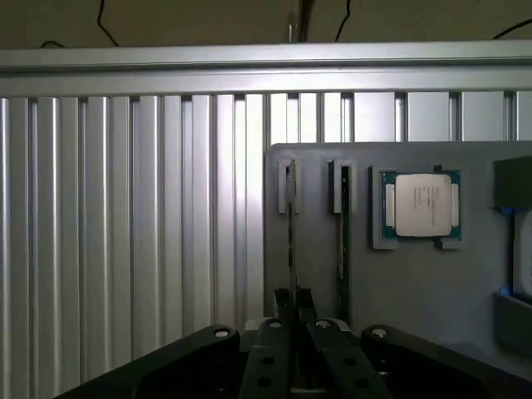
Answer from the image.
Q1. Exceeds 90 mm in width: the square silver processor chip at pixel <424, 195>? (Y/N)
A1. N

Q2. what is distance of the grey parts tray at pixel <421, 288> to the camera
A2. The camera is 232 mm from the grey parts tray at pixel <421, 288>.

